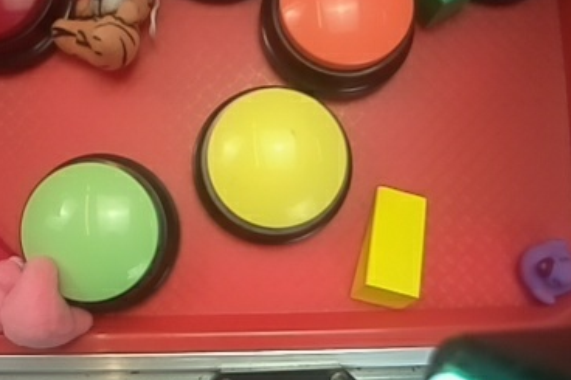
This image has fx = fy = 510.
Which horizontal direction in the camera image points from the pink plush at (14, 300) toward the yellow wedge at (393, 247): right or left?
right
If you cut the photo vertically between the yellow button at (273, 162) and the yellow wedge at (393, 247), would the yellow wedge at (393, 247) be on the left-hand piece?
no
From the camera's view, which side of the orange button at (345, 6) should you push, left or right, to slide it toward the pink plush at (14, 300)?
right
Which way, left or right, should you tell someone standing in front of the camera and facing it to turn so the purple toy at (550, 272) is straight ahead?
left
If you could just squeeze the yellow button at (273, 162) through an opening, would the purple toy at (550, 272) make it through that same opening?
yes
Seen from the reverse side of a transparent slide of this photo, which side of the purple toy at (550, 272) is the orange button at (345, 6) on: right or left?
right
